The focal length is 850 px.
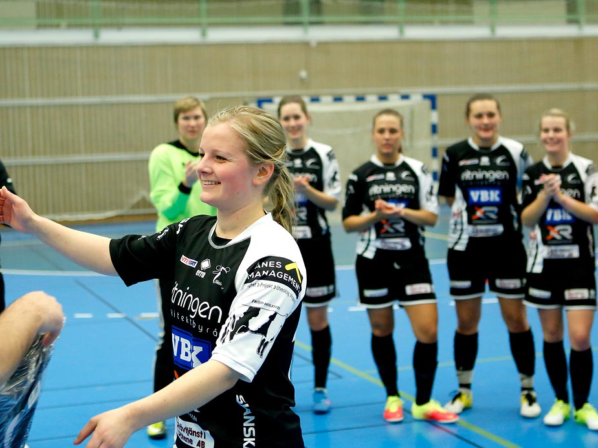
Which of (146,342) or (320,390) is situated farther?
(146,342)

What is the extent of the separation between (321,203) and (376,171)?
42 centimetres

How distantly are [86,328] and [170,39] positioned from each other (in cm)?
1083

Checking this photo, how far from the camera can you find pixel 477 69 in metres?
20.2

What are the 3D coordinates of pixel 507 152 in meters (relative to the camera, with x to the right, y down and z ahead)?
(1.38, -0.47, 5.75)

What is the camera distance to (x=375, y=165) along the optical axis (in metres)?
5.79

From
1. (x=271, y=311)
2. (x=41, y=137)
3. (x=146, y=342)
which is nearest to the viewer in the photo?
(x=271, y=311)

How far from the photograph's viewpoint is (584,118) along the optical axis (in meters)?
21.2

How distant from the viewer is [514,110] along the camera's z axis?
20.6m

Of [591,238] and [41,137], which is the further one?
[41,137]

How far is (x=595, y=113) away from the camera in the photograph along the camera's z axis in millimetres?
21309

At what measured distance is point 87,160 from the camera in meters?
17.7

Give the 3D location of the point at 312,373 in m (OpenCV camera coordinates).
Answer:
(0.11, 1.17, 6.69)

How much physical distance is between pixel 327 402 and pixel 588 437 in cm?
165

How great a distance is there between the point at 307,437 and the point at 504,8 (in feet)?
55.5

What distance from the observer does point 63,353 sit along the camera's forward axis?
7350 millimetres

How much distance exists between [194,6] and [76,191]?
184 inches

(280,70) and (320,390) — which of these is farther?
(280,70)

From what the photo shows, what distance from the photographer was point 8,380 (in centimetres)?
194

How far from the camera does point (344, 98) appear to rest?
19203 mm

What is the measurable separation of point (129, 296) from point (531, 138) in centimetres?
1322

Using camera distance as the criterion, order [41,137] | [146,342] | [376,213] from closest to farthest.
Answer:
[376,213], [146,342], [41,137]

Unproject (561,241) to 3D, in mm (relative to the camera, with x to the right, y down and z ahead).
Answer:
(1642, 110, 5459)
